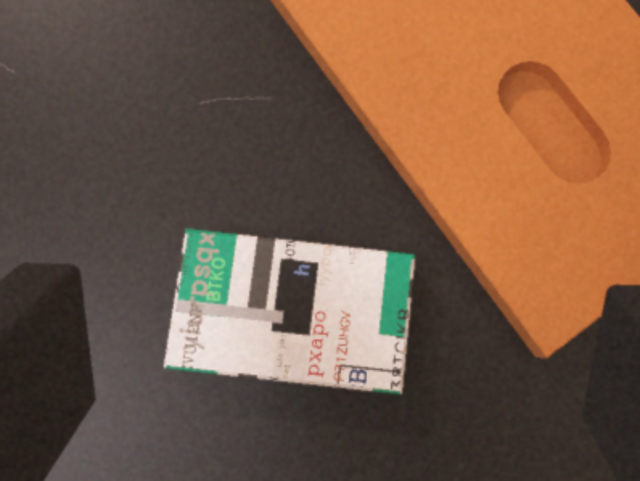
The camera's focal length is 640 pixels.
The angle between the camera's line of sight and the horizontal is 81 deg.
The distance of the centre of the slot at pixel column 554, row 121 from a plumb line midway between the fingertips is 8.4 cm.
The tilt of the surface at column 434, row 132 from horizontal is 0 deg.
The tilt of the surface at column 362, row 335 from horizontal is 0 deg.
